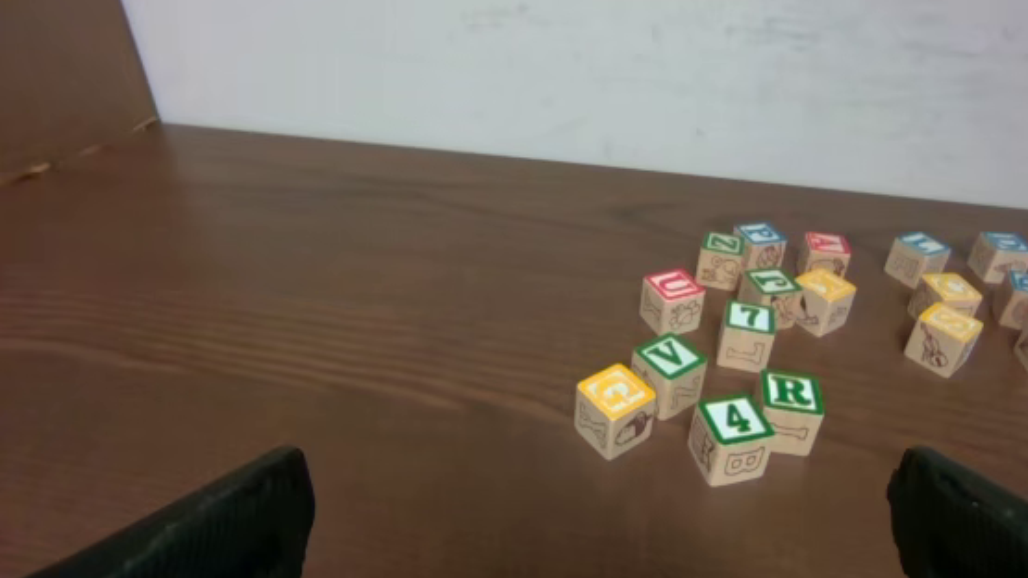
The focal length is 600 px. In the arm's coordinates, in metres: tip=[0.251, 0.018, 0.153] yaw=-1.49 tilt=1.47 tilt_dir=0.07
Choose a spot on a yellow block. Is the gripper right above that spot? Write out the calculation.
Yellow block: at (615, 388)
Spot straight below the gripper: below the picture
Gap right in the picture ≈ 0.020 m
Gap up in the picture ≈ 0.162 m
Picture right, in the arm's axes = (cos(yaw), sin(yaw)) = (cos(-1.49), sin(-1.49)) = (0.081, -0.997)
Picture up, in the arm's axes = (-sin(yaw), cos(yaw)) = (0.997, 0.081)
Move = gap right × picture right + gap up × picture up = 0.020 × (0.081, -0.997) + 0.162 × (0.997, 0.081) = (0.163, -0.007) m
New position = tip + move = (0.251, 0.018) + (0.163, -0.007) = (0.414, 0.011) m
Distance to move = √(0.163² + (-0.007)²) = 0.163 m
Lined up (within 0.02 m)? 0.163 ≥ 0.02, so no
